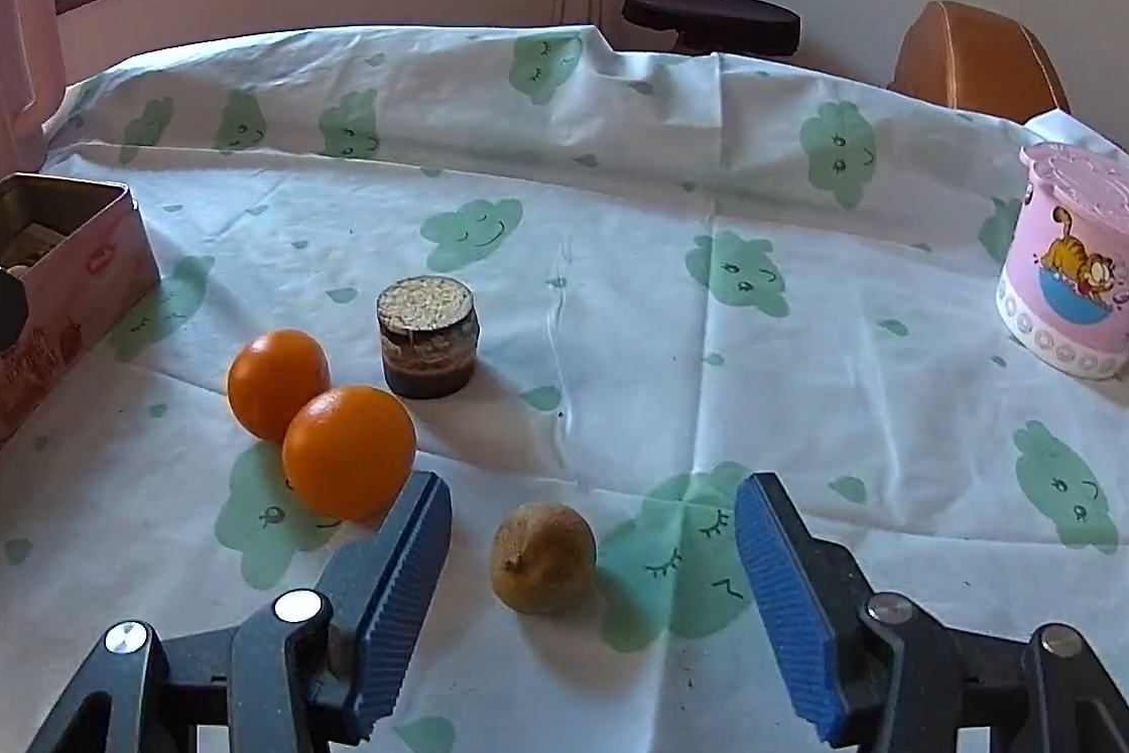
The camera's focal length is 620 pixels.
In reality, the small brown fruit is 0.025m wide.
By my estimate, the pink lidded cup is 0.199m from the camera.
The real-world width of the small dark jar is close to 0.032m.
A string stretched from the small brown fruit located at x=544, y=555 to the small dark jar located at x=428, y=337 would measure 0.081m.
